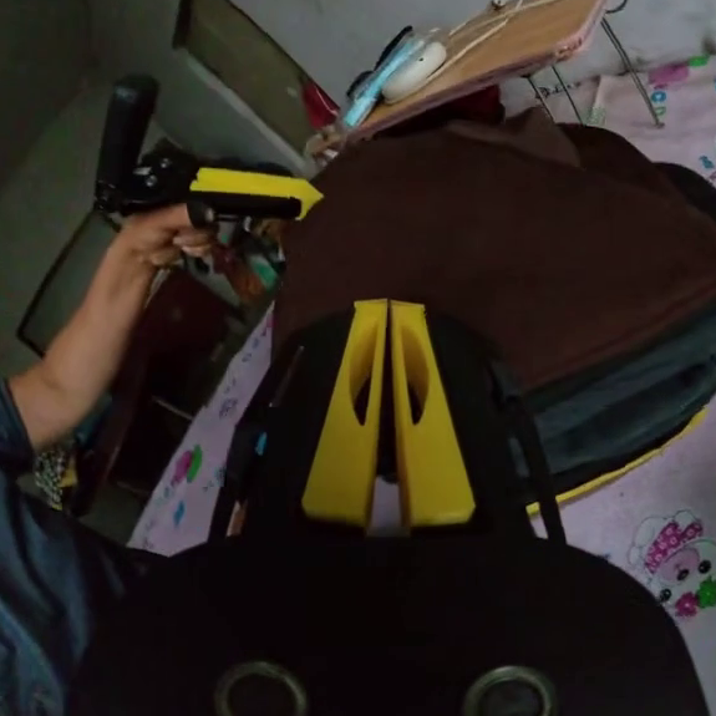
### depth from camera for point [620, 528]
Somewhere near 0.291 m.

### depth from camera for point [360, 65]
Somewhere near 1.041 m.

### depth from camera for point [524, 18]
Somewhere near 0.293 m.

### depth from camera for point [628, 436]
Somewhere near 0.180 m.

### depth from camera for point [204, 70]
Somewhere near 1.624 m.

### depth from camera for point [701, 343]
Somewhere near 0.129 m.

